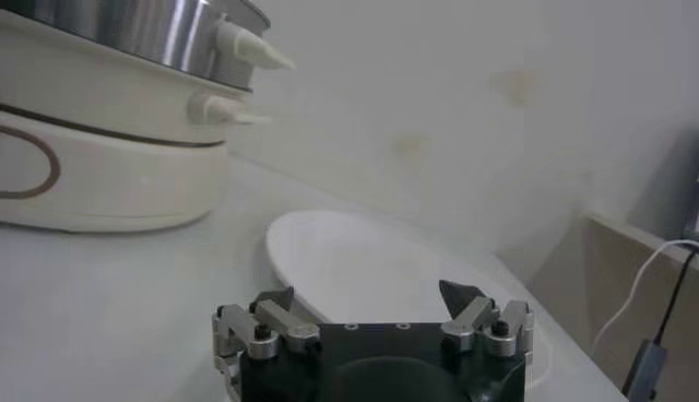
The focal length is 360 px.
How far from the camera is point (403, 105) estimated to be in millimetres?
689

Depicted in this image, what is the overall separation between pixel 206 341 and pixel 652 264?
65.4 centimetres

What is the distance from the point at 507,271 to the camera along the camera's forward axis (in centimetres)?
66.8

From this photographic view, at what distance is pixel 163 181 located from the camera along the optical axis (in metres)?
0.311

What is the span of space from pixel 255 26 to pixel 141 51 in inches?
4.77

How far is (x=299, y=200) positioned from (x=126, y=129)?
0.342 metres

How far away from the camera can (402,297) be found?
394 mm

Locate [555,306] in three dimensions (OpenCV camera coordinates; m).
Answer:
(0.458, 0.222, 0.805)

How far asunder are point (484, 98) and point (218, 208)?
0.525 meters

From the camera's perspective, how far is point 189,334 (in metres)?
0.239

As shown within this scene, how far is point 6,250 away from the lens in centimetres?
25.1

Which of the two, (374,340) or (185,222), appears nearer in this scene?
(374,340)

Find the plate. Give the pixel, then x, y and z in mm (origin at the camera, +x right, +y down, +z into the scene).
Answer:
(360, 262), at (11, 67, 439)

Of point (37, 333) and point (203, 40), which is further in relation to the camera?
point (203, 40)

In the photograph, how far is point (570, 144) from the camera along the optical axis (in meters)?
0.711

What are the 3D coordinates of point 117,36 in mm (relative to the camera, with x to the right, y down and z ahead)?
(-159, -116, 241)

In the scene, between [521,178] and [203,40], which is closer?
[203,40]

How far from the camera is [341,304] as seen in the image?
0.330 m
